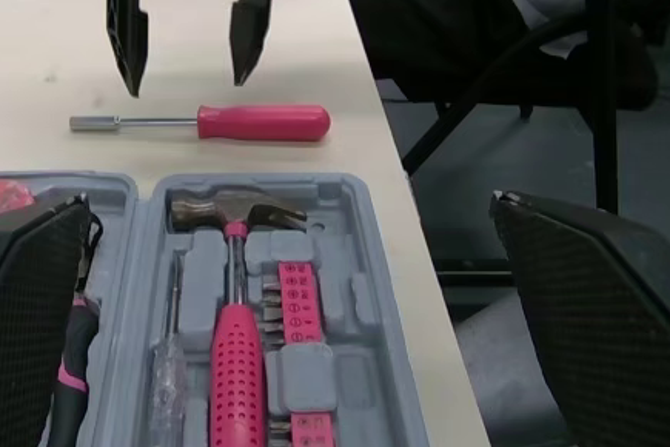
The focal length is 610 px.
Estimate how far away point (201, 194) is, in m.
0.332
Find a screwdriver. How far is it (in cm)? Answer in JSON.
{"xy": [279, 122], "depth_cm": 39.0}
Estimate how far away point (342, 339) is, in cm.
27.0
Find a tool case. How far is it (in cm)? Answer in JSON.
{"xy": [358, 379], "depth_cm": 25.6}
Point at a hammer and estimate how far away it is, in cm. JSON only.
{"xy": [234, 210], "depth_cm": 33.0}
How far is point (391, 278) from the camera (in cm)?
30.6
